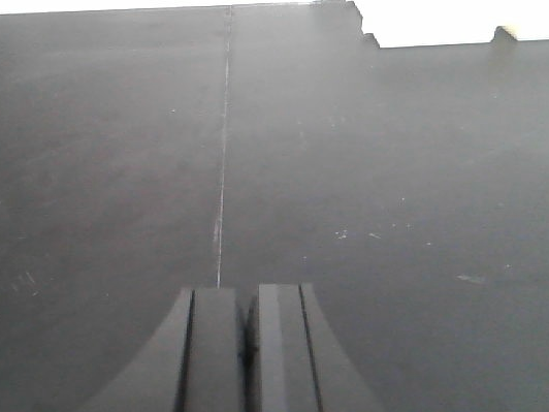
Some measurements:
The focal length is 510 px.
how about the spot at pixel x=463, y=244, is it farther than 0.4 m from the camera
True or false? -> false
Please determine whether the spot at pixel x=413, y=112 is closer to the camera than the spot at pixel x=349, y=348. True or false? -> false
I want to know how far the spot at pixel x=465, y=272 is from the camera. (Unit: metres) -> 0.317 m
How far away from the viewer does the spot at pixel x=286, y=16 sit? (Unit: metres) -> 0.716 m
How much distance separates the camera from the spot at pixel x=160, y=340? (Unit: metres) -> 0.093 m
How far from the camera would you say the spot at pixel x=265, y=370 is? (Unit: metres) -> 0.087 m
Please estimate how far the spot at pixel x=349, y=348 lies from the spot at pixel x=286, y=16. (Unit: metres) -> 0.562 m
